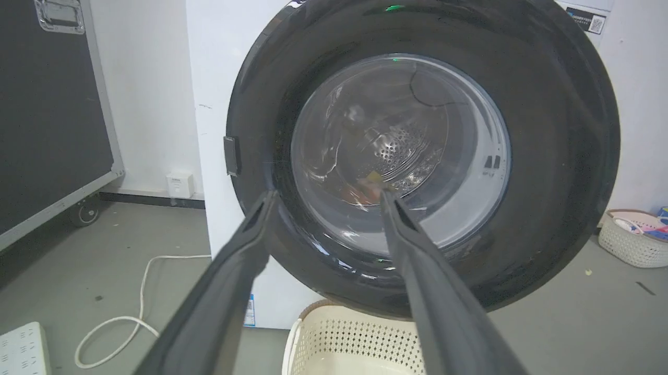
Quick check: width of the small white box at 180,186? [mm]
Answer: The span of the small white box at 180,186 from edge to edge is 110mm.
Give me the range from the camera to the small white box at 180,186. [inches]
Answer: Along the camera's viewing axis, the small white box at 180,186 is 41.7in out.
